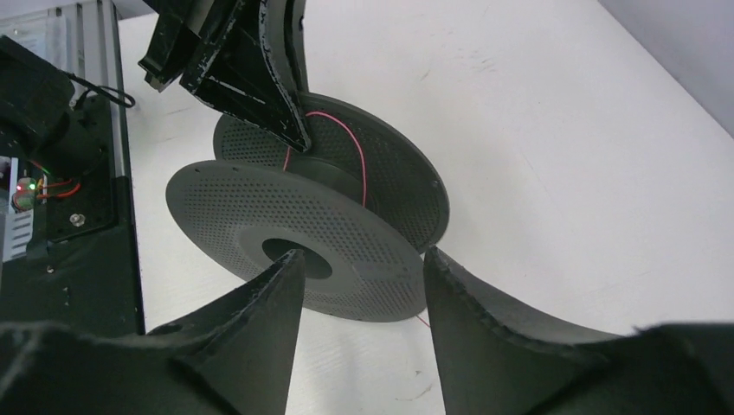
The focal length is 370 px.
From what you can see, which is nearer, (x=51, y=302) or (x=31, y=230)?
(x=51, y=302)

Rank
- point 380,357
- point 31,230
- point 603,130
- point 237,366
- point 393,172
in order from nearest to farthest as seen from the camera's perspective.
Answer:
point 237,366
point 393,172
point 380,357
point 31,230
point 603,130

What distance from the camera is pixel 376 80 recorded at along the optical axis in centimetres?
49.0

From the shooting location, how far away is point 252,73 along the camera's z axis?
0.678 feet

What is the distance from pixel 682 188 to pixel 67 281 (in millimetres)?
668

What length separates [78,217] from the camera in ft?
1.298

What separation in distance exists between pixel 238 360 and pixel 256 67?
17.2 cm

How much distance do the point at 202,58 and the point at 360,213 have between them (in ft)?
0.376

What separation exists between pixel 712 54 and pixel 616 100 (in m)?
0.114

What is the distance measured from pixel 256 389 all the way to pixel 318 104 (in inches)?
6.93

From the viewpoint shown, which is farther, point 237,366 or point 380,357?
point 380,357

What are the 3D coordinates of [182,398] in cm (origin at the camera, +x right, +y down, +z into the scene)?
(-2.7, 2.8, 5.5)

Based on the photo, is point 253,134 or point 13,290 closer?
point 253,134

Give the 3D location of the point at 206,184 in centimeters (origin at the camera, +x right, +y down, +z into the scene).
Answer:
(-9.3, -1.5, 21.4)

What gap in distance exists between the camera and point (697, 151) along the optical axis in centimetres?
43.8

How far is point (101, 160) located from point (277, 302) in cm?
44.5

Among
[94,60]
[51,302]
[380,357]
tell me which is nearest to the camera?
[380,357]

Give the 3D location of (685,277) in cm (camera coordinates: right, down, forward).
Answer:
(31.9, 6.8, 37.2)

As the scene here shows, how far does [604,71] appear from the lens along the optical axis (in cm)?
49.6

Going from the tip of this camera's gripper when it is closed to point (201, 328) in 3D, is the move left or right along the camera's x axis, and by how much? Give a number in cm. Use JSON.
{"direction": "left", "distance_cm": 3.1}

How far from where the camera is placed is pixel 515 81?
0.489 meters

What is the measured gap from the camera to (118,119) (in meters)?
0.471

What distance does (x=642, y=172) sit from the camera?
0.426 metres

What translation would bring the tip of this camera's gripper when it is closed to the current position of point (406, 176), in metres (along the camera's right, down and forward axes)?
(0.027, -0.040, 0.098)

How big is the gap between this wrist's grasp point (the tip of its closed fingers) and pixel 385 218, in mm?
133

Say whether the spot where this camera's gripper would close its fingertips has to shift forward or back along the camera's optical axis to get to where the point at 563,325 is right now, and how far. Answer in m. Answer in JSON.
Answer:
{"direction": "back", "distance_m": 0.074}

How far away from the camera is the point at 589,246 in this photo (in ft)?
1.271
